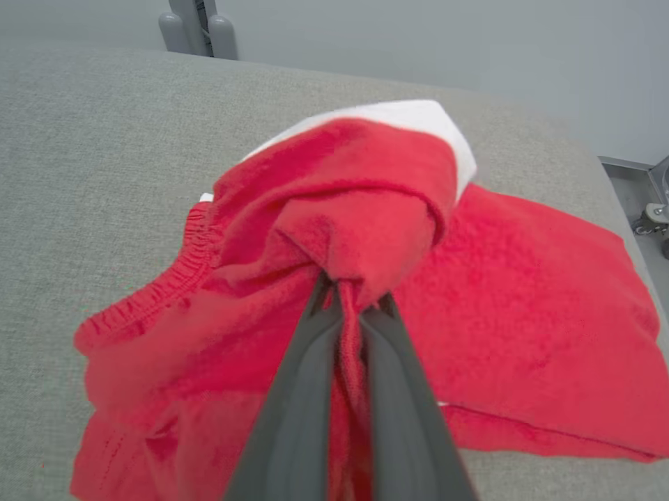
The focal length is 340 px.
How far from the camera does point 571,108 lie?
61.6cm

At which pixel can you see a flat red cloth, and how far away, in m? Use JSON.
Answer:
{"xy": [537, 334], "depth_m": 0.182}

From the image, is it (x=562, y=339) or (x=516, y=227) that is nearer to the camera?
(x=562, y=339)

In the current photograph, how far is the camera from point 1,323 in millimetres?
180

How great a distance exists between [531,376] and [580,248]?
0.10 m

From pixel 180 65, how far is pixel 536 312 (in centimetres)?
34.1

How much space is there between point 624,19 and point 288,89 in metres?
0.56

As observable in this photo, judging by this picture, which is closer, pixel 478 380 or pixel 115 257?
pixel 478 380

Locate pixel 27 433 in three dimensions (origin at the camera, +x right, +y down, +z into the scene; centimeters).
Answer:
(-14.3, 8.5, 16.0)

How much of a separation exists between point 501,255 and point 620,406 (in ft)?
0.34

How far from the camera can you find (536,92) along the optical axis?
59.6 centimetres

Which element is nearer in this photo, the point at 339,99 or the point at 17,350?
the point at 17,350

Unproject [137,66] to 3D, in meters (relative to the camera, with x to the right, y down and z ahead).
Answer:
(-0.170, -0.159, 0.297)

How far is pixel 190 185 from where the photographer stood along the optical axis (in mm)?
231

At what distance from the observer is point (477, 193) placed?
218 millimetres

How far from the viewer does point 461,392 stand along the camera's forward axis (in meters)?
0.17

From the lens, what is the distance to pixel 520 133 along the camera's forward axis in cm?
30.6

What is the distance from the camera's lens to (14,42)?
11.88 inches
